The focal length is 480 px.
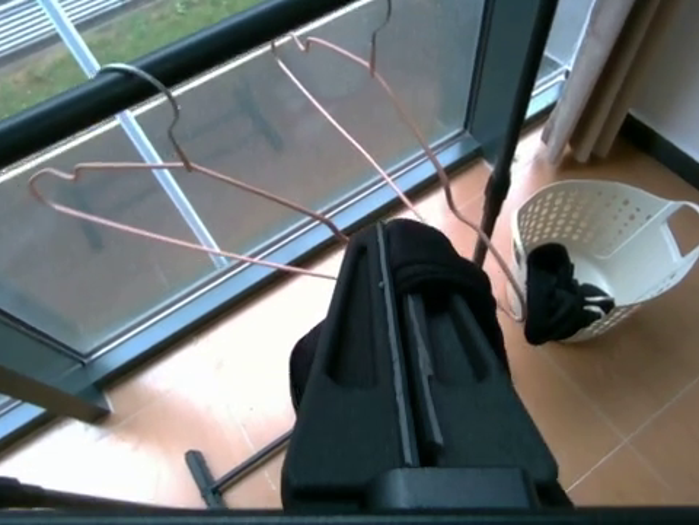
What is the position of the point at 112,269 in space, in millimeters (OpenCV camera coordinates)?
(-606, 16, 1220)

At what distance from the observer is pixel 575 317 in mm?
1049

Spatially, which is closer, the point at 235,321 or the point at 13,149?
the point at 13,149

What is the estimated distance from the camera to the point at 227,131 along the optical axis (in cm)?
112.0

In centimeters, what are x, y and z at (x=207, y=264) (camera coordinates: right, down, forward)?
(-42.3, 0.5, 142.3)

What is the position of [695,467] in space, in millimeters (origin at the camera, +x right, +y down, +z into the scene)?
(837, 496, 1130)

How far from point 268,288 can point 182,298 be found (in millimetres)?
259

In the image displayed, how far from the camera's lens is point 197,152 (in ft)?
3.648

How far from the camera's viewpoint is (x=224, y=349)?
141.6 cm

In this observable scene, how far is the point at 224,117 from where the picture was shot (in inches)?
42.65

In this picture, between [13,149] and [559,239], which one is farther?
[559,239]

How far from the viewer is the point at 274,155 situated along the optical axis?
1.266 m

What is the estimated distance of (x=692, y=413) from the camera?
118.9cm

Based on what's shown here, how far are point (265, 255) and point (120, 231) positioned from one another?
0.463m

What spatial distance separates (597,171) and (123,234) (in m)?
1.497

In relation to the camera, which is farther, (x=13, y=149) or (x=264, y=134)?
(x=264, y=134)

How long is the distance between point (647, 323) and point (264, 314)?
110.4 centimetres

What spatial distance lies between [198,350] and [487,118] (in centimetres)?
117.1

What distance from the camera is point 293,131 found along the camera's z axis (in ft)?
4.078

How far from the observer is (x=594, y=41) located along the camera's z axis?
4.179 feet

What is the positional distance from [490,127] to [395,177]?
0.350 m
